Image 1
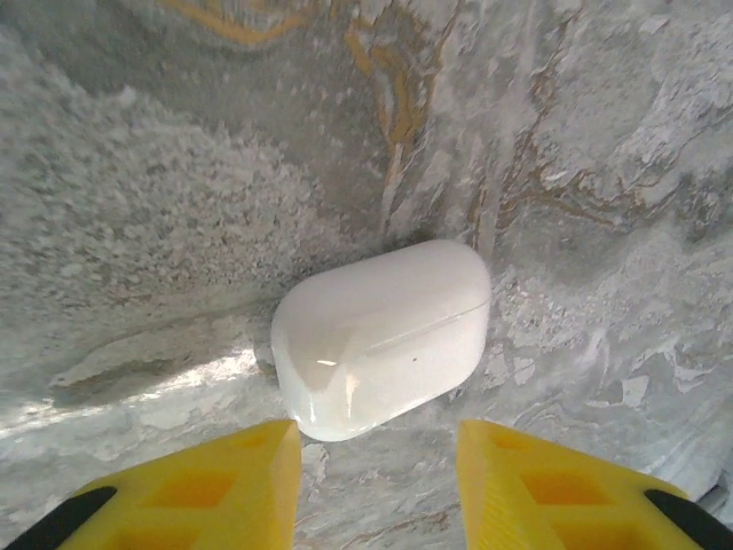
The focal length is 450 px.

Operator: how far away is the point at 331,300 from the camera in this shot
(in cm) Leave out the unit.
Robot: 9.6
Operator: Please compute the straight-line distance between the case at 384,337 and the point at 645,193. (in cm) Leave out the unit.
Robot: 13.9
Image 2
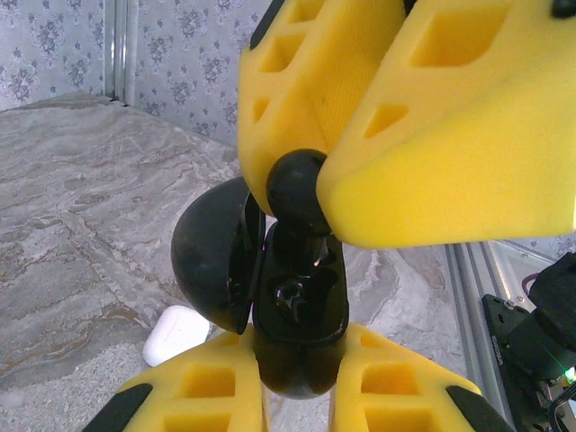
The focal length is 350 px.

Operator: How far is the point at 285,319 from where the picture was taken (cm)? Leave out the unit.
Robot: 7.1
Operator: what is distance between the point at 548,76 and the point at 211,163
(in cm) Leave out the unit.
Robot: 57.2
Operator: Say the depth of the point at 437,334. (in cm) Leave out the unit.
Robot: 42.1
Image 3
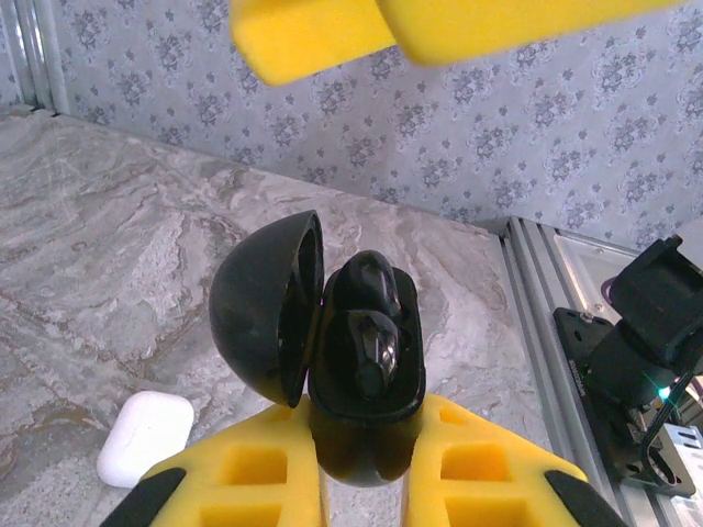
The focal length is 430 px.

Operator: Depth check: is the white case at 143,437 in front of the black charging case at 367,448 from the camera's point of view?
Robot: No
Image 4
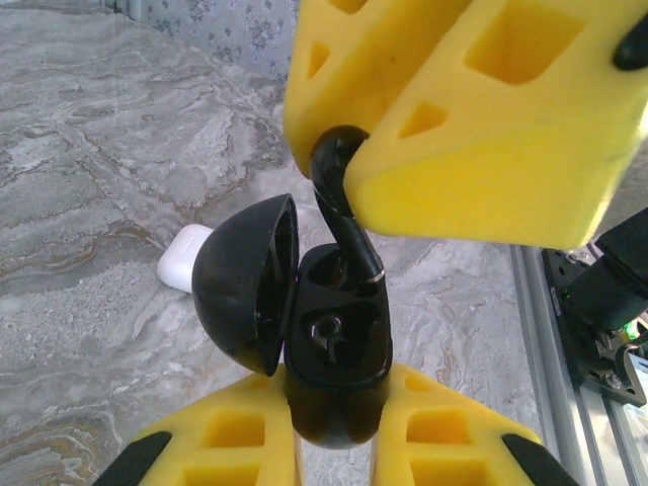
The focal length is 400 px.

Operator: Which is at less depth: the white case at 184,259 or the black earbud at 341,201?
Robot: black earbud
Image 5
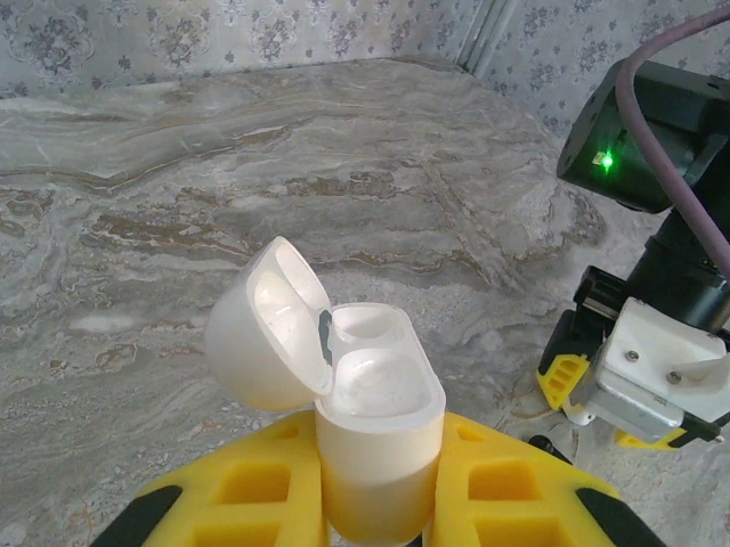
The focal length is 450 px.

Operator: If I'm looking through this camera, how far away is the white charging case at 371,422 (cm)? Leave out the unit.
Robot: 6.5
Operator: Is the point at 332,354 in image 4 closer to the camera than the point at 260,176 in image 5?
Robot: Yes
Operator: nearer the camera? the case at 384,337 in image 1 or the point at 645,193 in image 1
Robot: case at 384,337 in image 1
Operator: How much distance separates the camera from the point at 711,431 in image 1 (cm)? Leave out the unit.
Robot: 35.8
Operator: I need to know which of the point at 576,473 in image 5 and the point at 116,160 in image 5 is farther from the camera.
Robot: point at 116,160 in image 5
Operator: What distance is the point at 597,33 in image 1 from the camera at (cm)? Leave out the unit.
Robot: 13.2
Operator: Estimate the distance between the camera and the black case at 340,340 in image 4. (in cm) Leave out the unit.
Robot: 7.7
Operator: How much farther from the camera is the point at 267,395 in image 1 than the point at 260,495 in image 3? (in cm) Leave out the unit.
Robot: 6.0
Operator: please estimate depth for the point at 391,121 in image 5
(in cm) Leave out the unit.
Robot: 55.5
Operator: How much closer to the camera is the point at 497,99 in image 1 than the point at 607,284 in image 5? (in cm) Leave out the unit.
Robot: 17.2
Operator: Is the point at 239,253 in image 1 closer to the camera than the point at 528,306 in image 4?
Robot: Yes
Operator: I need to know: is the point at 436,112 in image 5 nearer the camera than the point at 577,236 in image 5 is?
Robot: No
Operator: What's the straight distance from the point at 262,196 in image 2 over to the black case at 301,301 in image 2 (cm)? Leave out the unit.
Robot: 2.4
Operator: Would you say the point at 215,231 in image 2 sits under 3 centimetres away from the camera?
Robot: No
